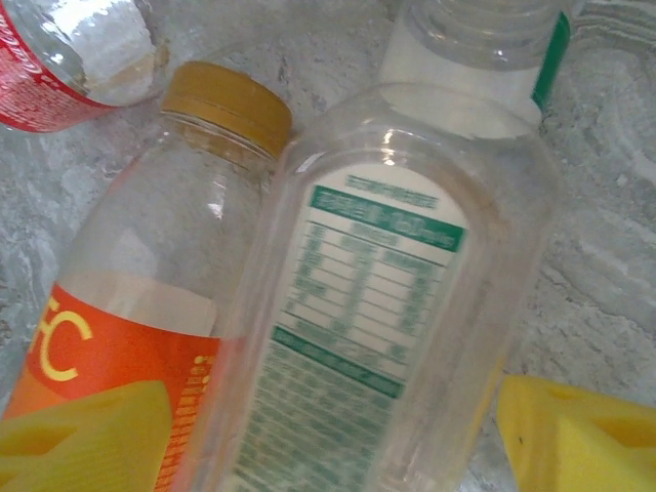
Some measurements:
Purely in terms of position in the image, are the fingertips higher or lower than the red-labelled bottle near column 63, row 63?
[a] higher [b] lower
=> b
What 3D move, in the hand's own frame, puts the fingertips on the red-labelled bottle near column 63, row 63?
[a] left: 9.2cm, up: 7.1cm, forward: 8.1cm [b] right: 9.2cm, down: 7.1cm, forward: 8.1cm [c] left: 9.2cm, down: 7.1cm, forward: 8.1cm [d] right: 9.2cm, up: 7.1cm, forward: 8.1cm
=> a
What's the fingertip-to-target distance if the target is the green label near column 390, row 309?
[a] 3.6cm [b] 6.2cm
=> a
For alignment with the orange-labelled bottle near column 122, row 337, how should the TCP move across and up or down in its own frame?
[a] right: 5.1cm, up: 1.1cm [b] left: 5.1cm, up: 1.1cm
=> b
